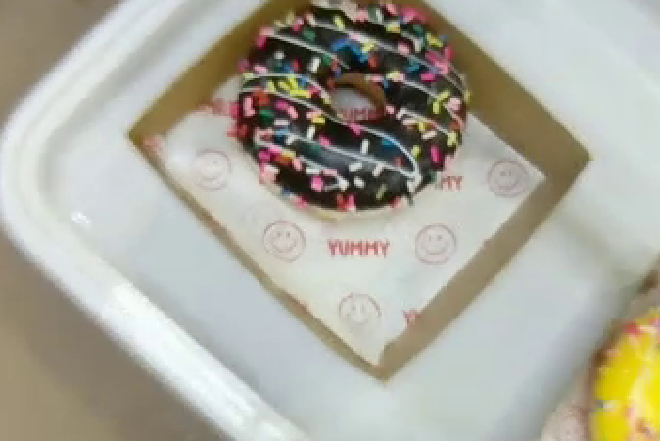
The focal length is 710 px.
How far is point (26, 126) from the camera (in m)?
0.265
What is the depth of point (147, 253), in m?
0.282
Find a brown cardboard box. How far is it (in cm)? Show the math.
Pixel: (504, 106)
Edge pixels: (231, 32), (490, 277)
Apparent size = sqrt((490 - 231)**2 + (277 - 32)**2) = 357 px
Actual size ~ 14.6 cm
Depth = focal length * actual size / apparent size = 710 * 14.6 / 357 = 29.0 cm
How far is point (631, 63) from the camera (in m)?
0.327
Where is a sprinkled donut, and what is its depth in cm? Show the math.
Pixel: (333, 165)
Edge pixels: (237, 94), (465, 119)
Apparent size = sqrt((465 - 237)**2 + (119 - 94)**2) = 229 px
Actual size ~ 9.0 cm
Depth = focal length * actual size / apparent size = 710 * 9.0 / 229 = 27.9 cm
